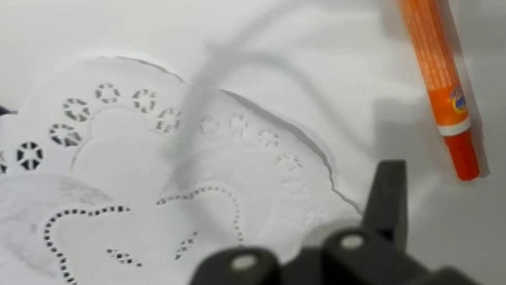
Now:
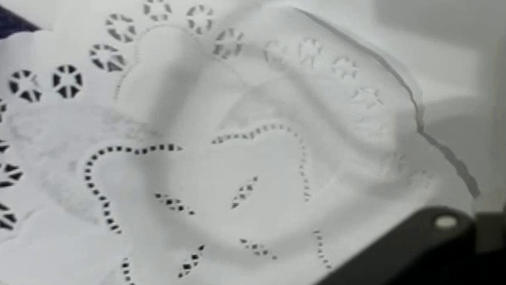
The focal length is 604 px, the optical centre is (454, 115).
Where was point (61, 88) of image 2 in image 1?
[24, 162]
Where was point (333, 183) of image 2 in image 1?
[263, 235]
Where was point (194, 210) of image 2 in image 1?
[141, 262]
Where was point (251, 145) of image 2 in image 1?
[190, 204]
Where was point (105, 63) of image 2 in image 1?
[63, 140]
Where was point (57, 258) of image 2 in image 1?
out of view
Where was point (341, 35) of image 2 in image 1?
[264, 112]
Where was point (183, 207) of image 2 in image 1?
[131, 260]
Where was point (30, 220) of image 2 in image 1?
out of view
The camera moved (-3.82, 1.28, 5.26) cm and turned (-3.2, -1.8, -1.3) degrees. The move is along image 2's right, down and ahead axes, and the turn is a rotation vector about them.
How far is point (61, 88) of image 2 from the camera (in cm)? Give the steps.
In image 1: (24, 162)
Lens distortion: small
With the camera's turn undone = (24, 162) rotated by (3.2, 1.8, 1.3) degrees = (52, 118)
Disparity in y = 118 − 88 = 30 px
Pixels from centre = 118 − 115 = 3 px
Depth = (focal length × move down − pixels from centre × move ahead) ÷ disparity = (604 × 1.28 − 3 × 5.26) ÷ 30 = (773.12 − 15.78) ÷ 30 = 757.34 ÷ 30 = 25.2 cm
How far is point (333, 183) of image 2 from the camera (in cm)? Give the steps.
In image 1: (263, 235)
Lens distortion: small
With the camera's turn undone = (263, 235) rotated by (3.2, 1.8, 1.3) degrees = (283, 195)
Disparity in x = 283 − 333 = -50 px
Pixels from centre = 283 − 454 = -171 px
Depth = (focal length × move right − pixels from centre × move ahead) ÷ disparity = (604 × (-3.82) − (-171) × 5.26) ÷ (-50) = (-2307.28 − (-899.46)) ÷ (-50) = -1407.82 ÷ (-50) = 28.2 cm
